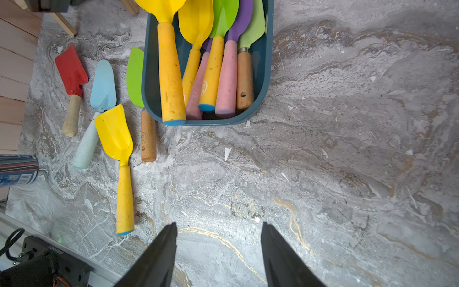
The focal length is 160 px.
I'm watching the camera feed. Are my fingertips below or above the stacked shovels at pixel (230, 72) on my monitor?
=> below
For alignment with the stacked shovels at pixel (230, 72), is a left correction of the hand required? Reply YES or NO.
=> NO
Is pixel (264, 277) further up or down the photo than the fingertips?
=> down
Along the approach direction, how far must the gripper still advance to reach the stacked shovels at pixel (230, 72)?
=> 15.3 centimetres
